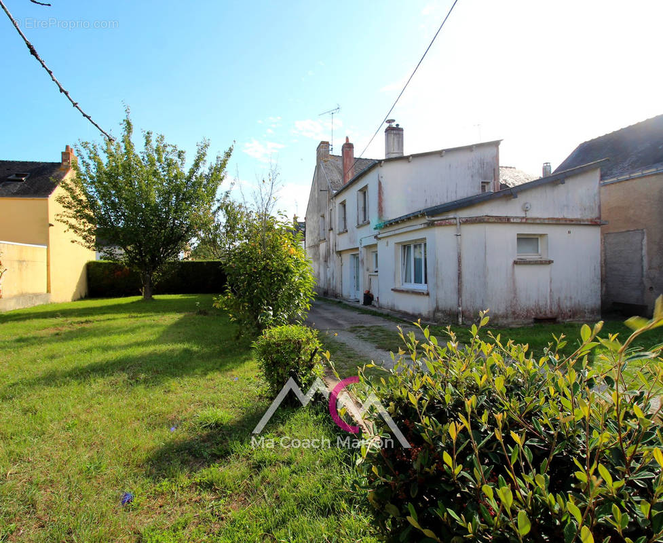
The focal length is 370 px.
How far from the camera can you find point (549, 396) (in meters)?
1.43

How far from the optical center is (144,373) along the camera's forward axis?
5.38m

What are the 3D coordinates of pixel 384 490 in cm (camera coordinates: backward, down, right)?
(-139, 82, 20)

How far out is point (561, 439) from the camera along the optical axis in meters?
1.21

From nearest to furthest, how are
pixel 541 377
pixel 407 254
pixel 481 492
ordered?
1. pixel 481 492
2. pixel 541 377
3. pixel 407 254

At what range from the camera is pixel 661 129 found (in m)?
12.0

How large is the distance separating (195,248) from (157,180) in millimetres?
4059

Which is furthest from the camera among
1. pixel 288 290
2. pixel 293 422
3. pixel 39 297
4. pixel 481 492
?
pixel 39 297

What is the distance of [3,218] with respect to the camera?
17.7m

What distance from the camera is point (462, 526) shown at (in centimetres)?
109

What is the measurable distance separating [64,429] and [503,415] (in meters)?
4.11

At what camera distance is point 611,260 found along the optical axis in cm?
1145

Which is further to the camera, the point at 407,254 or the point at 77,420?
the point at 407,254

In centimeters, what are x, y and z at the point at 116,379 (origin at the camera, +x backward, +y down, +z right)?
(-510, 149, -297)

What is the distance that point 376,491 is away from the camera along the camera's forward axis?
1.40 m

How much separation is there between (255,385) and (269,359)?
896mm

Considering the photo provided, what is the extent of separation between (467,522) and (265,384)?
3.86m

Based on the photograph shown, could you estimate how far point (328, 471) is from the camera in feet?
9.17

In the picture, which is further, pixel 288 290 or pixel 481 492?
pixel 288 290

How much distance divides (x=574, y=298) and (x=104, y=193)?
17150 mm

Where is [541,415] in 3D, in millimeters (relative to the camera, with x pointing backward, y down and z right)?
(-1306, 507, 743)

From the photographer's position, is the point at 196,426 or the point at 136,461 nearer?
the point at 136,461

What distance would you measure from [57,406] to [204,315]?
7.76 meters
